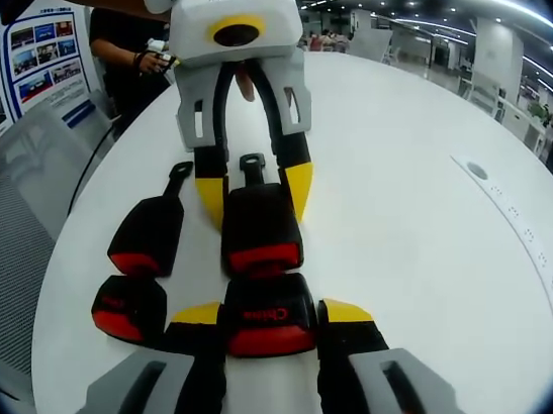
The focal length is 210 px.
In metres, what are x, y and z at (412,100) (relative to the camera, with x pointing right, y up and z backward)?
(0.370, 0.286, -0.434)

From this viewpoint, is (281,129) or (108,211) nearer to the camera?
(281,129)

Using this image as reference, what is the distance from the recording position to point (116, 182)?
0.827ft

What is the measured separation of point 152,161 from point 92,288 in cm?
20.6

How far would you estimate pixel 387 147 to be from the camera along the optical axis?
0.844 feet

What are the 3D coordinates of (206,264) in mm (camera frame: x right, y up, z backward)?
(-54, -44, -155)

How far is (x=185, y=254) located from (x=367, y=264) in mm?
144

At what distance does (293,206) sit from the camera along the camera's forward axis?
170 millimetres

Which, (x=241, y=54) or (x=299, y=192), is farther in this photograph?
(x=299, y=192)

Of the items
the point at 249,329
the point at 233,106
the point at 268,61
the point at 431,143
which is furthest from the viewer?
the point at 233,106

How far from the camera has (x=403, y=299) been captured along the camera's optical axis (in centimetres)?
12.2

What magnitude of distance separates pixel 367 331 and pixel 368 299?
60mm

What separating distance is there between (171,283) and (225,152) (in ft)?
0.359

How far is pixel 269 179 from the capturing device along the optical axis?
0.715ft

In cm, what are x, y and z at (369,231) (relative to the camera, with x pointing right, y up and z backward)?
(7.8, -2.0, -16.6)

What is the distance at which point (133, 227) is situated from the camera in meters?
0.142

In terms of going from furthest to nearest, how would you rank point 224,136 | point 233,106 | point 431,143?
point 233,106
point 431,143
point 224,136

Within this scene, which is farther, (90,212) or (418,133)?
(418,133)

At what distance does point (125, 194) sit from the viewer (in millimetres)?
228

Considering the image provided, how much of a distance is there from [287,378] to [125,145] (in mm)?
460

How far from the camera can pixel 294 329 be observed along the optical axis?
96mm

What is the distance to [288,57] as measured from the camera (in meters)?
0.127

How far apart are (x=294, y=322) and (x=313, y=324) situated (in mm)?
11
